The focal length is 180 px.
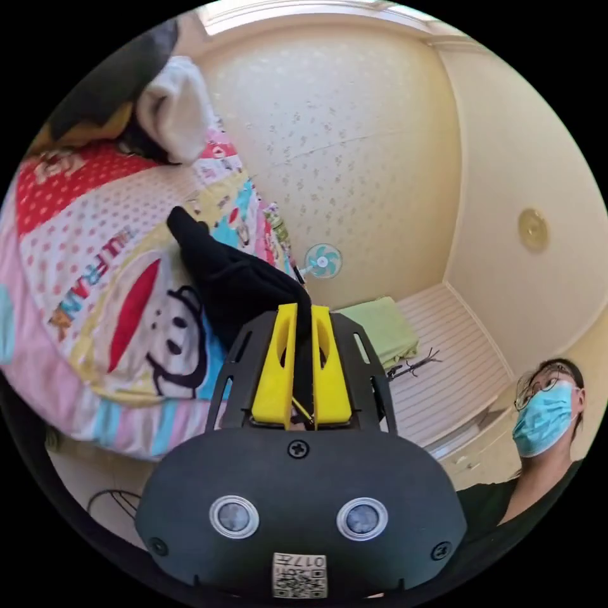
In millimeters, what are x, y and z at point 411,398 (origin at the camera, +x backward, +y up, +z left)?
(-2424, -1469, -1690)

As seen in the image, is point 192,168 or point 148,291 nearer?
point 148,291

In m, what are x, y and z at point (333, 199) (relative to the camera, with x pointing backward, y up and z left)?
(-1.846, 1.286, -0.292)

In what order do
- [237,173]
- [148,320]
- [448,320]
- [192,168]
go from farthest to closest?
[448,320] > [237,173] > [192,168] > [148,320]

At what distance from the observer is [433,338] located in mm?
2847

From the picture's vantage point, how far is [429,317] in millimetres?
3102

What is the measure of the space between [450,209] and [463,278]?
146.6 cm

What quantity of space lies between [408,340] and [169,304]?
10.182 feet

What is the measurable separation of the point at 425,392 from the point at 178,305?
131.54 inches

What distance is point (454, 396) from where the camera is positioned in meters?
2.156

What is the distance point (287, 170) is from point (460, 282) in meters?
3.806

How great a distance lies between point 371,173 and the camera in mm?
1651

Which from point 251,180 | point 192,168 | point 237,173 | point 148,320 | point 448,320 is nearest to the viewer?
point 148,320

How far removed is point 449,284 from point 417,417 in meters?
2.921

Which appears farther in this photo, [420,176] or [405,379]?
[405,379]

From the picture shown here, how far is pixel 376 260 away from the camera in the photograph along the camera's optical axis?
263.6 centimetres

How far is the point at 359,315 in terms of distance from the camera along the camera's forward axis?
3.070 metres

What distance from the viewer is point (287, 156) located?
1404 millimetres

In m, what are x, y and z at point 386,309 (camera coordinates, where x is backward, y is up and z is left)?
(-3.070, -0.005, -1.427)

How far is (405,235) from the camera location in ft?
7.803

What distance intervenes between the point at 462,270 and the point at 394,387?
2643 millimetres

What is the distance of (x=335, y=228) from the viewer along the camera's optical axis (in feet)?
7.030

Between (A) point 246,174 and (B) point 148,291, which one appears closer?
(B) point 148,291
